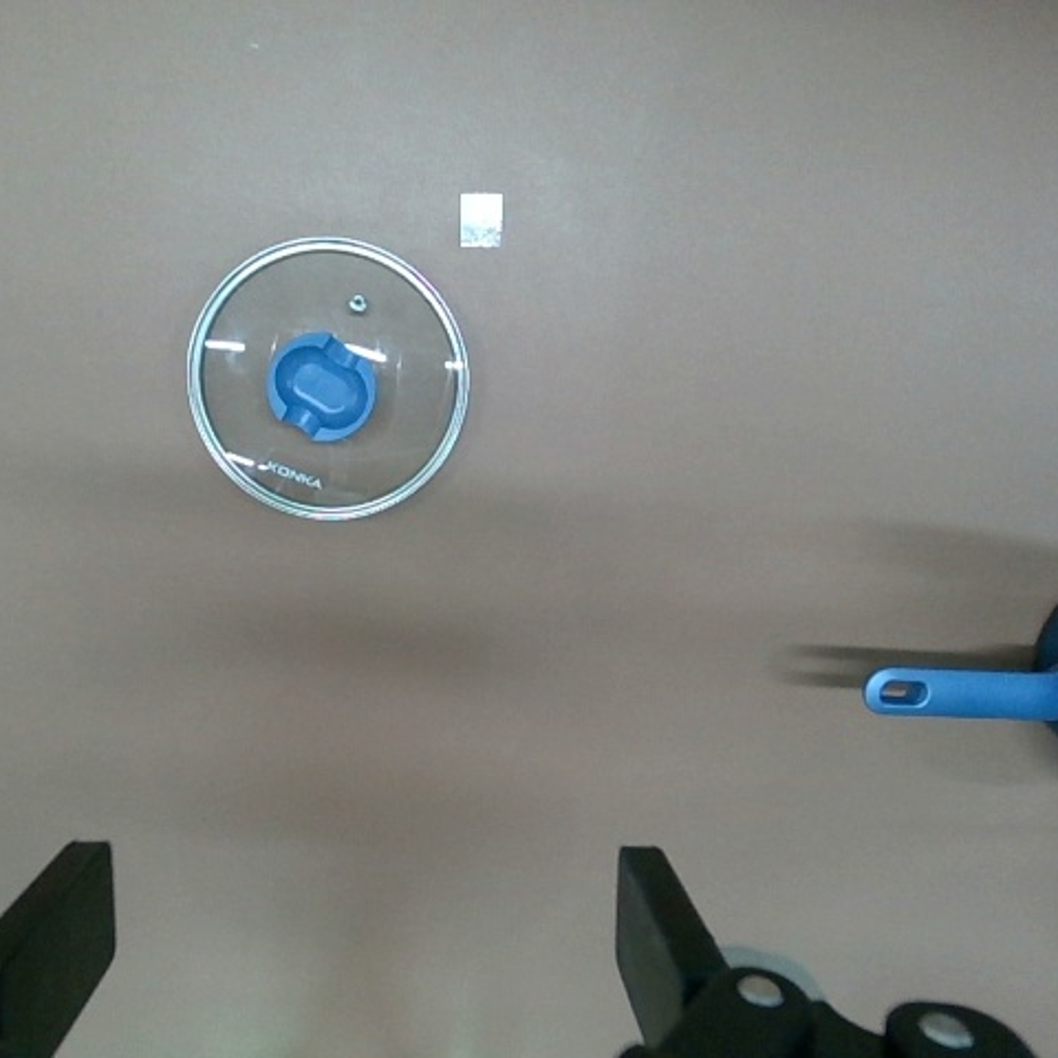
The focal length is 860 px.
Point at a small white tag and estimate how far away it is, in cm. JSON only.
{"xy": [483, 210], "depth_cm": 51.1}
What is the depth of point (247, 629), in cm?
57.1
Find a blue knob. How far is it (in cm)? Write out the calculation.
Location: (320, 386)
Endpoints: (276, 355), (365, 421)
Span in pixels = sqrt((365 - 276)^2 + (421 - 355)^2) = 111 px
Physical span ≈ 6.1 cm
Depth = focal length * physical span / span in pixels = 860 * 6.1 / 111 = 47.3 cm
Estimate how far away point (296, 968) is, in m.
0.64
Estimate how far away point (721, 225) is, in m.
0.52
